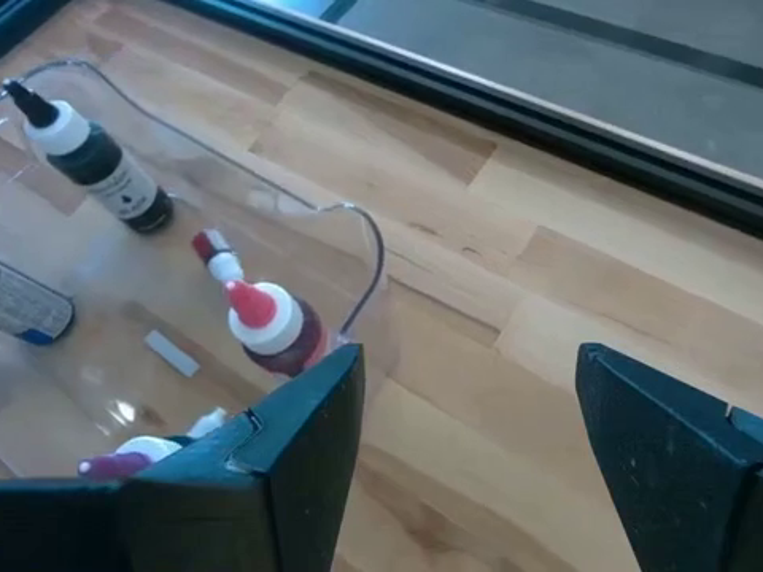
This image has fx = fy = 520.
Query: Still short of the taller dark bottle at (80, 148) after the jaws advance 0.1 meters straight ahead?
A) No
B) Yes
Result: B) Yes
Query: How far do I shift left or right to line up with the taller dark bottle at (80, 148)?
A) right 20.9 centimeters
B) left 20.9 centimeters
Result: B) left 20.9 centimeters
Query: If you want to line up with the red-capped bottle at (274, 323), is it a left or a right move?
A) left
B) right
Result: A) left
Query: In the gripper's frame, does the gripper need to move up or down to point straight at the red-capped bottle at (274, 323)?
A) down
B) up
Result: A) down
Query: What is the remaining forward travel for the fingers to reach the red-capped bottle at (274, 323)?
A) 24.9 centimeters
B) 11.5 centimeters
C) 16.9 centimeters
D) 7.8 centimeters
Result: D) 7.8 centimeters
